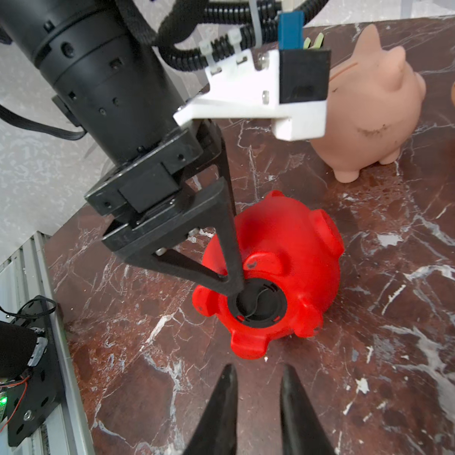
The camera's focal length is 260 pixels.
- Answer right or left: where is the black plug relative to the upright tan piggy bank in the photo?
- left
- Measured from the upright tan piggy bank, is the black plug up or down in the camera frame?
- down
